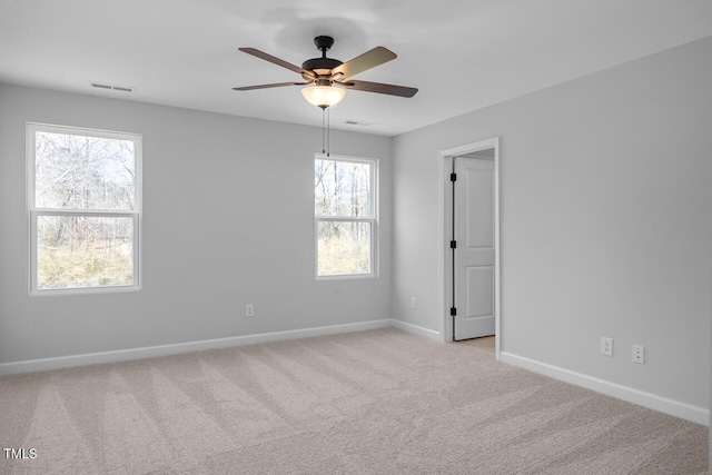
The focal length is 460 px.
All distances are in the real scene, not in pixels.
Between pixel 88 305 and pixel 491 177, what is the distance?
14.3 ft

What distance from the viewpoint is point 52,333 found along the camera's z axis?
157 inches

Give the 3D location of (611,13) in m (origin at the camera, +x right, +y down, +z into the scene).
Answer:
(1.42, -1.24, 2.55)

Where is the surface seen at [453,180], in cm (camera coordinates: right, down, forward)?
(107, -62, 505)

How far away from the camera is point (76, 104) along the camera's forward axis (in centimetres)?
407

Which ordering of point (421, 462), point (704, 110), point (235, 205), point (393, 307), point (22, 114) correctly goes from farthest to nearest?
point (393, 307) → point (235, 205) → point (22, 114) → point (704, 110) → point (421, 462)

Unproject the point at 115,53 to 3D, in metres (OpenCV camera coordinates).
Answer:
(-1.65, -1.26, 3.15)

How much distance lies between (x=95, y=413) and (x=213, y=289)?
1806 millimetres

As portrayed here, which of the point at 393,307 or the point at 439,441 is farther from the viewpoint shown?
the point at 393,307

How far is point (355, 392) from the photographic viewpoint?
3471 millimetres

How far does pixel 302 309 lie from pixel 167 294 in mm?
1459

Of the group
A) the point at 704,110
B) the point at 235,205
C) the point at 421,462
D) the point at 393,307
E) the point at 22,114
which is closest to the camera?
the point at 421,462

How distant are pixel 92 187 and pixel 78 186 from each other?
11cm

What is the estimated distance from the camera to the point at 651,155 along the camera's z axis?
3.14 metres

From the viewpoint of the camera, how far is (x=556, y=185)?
3797 mm

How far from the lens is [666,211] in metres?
3.06

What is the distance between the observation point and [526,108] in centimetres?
405

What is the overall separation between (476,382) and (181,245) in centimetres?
304

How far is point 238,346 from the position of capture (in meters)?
4.82

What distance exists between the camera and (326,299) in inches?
212

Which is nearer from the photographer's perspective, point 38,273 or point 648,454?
point 648,454

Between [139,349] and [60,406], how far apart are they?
1188 mm

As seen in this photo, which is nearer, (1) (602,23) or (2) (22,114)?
(1) (602,23)
